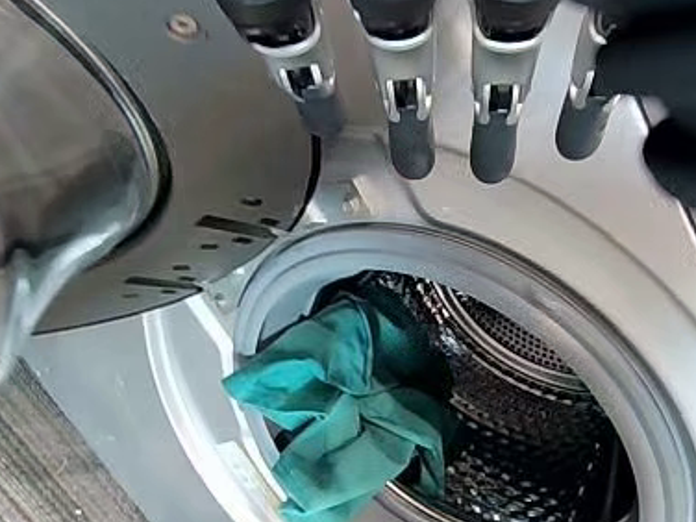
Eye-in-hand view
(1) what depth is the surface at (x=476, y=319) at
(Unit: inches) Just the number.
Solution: 29.0
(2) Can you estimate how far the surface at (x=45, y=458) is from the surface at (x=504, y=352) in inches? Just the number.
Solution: 20.1
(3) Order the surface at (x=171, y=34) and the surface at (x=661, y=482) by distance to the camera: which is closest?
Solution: surface at (x=171, y=34)
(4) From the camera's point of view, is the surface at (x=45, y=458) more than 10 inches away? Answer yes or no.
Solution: yes
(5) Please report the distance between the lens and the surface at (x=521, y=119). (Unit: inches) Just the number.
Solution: 10.1
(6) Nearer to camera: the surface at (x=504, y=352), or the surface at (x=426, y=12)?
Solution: surface at (x=426, y=12)
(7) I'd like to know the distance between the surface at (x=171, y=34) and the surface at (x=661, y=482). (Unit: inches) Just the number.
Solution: 12.1
